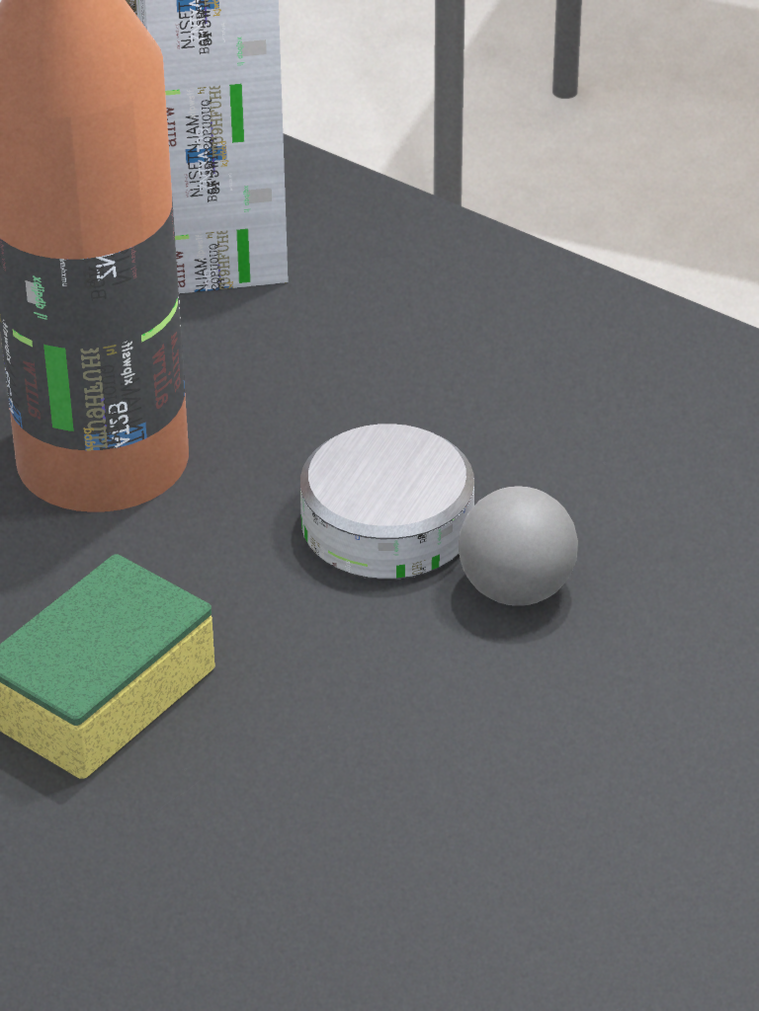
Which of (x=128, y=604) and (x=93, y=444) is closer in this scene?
(x=128, y=604)

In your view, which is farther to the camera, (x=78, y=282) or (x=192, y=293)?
(x=192, y=293)

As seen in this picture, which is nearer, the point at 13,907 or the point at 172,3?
the point at 13,907

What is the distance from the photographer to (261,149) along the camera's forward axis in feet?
4.813

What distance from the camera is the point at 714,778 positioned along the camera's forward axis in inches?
48.95

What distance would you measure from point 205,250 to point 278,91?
0.346 ft

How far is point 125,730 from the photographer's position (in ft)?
4.112

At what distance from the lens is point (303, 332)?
1494 mm

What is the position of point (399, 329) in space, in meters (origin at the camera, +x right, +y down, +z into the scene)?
(0.011, -0.095, 1.495)

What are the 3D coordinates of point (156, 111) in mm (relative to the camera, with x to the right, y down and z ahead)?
(-101, -180, 1262)

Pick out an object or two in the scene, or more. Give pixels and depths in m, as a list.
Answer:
- can (385, 501): 1.335 m

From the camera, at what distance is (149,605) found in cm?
127.1

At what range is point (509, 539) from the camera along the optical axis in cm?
129.2

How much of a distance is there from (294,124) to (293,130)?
1.2 cm

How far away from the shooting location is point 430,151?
9.769 feet

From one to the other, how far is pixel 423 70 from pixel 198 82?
169.4 centimetres

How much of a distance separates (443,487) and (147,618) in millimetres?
168

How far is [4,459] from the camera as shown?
141.4 cm
